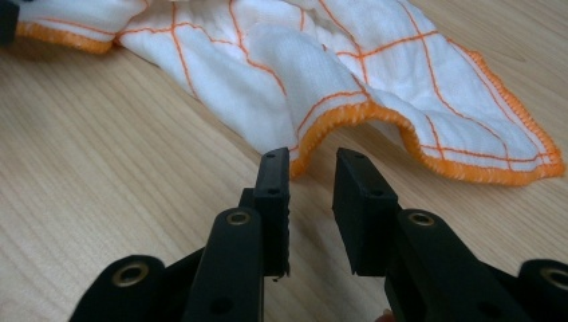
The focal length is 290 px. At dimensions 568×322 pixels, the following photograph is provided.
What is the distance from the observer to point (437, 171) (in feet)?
0.371

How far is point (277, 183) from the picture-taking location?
0.261 feet

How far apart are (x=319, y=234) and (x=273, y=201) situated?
0.187 feet

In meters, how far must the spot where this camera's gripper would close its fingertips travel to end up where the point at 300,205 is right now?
0.022

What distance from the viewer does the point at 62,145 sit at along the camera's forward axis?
5.21 inches

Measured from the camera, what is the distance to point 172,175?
0.131 m

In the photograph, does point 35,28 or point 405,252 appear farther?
point 35,28

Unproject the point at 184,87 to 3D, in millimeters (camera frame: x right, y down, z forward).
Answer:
(-52, -38, 151)

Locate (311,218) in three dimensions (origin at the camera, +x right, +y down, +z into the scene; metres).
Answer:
(0.012, 0.025, 0.127)

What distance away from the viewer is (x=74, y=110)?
14.2 centimetres

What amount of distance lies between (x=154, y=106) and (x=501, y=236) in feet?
0.581

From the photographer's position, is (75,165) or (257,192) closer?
(257,192)

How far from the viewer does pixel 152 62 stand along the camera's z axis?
0.159m

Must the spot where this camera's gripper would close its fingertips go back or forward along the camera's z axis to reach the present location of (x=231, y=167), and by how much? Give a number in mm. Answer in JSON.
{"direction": "forward", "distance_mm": 22}

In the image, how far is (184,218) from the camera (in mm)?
122

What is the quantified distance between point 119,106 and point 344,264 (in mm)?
131

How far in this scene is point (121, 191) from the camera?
12.5cm

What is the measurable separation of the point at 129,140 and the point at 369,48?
0.133 metres

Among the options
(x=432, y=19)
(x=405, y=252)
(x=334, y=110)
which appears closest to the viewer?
(x=405, y=252)

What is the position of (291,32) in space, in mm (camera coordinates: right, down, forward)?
(4, -61, 140)

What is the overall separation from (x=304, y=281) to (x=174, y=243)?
0.054 meters

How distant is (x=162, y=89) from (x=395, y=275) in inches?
5.47

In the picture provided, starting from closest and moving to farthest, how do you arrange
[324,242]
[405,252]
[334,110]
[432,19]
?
1. [405,252]
2. [334,110]
3. [324,242]
4. [432,19]

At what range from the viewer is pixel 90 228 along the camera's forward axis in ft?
0.383

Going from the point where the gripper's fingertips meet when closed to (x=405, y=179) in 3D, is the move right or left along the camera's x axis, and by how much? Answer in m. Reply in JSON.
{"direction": "right", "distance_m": 0.050}

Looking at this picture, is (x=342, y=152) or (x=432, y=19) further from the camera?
(x=432, y=19)

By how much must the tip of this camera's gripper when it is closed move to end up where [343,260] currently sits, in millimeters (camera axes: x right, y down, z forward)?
(16, 35, 8)
